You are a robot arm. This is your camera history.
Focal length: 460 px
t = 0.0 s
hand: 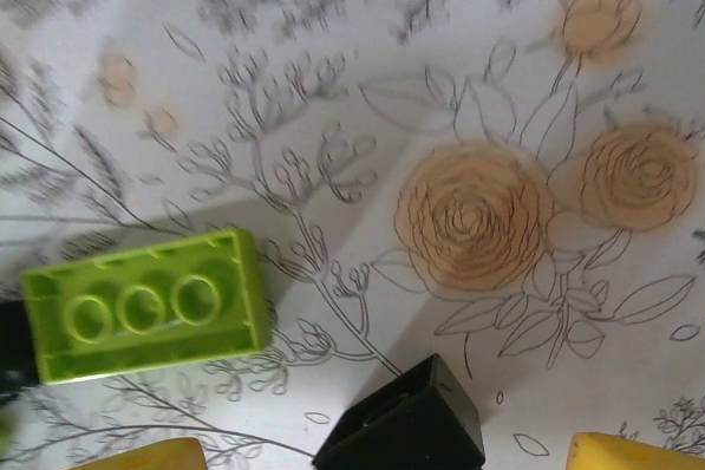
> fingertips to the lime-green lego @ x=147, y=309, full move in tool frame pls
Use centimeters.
6.4cm left / 1.3cm up / 4.0cm forward
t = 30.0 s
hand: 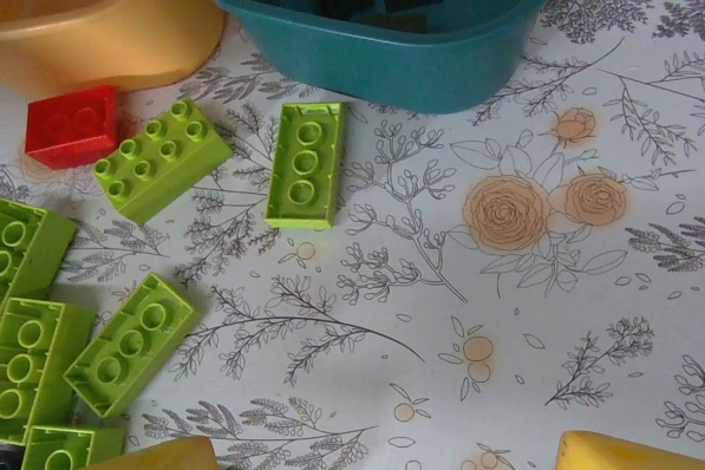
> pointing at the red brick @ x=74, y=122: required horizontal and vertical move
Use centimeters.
16.2cm left / 4.7cm up
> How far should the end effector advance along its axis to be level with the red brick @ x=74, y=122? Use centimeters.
18.7cm
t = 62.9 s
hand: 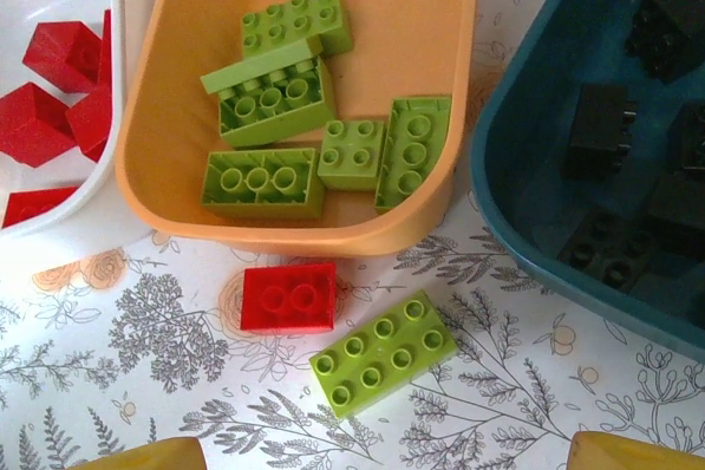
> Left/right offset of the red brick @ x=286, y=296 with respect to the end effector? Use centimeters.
4.7cm left
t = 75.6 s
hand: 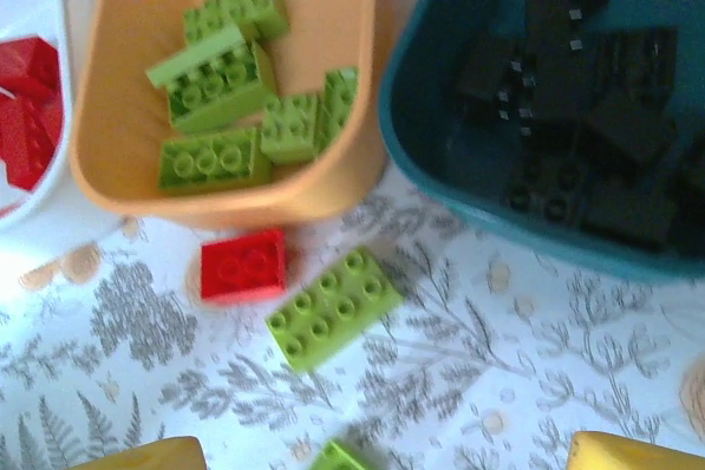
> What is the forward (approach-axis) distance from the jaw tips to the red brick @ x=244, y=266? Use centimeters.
15.3cm
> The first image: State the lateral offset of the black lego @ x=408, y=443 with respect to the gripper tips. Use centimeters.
0.4cm right
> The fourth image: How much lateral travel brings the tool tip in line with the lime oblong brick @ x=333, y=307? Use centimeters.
2.3cm left
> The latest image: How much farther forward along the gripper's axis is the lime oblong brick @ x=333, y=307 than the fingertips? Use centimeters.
12.7cm
